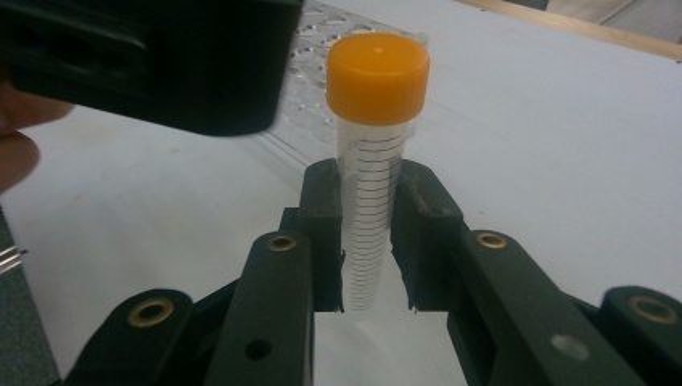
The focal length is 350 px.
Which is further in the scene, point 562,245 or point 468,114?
point 468,114

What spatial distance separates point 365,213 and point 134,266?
160 millimetres

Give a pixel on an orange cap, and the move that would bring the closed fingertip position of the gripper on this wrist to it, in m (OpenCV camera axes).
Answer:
(378, 76), offset (-0.002, -0.028, -0.048)

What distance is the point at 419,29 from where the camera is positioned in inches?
15.15

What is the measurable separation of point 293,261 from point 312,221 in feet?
0.040

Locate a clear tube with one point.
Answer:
[370, 217]

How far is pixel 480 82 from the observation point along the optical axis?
1.005 feet

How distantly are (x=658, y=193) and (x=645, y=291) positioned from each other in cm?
20.7

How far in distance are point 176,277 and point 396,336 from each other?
118 millimetres

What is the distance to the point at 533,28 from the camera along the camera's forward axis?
377 mm

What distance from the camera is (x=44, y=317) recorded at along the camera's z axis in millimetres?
173

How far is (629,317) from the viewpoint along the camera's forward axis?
0.057 meters

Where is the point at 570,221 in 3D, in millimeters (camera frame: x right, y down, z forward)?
(133, 16, 201)

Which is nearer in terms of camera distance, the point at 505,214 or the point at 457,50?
the point at 505,214

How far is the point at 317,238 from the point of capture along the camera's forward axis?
0.254 feet

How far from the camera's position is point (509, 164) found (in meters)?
0.234

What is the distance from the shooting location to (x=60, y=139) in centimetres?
27.3

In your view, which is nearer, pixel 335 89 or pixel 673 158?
pixel 335 89

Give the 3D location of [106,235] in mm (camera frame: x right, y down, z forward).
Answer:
(-139, 25, 207)
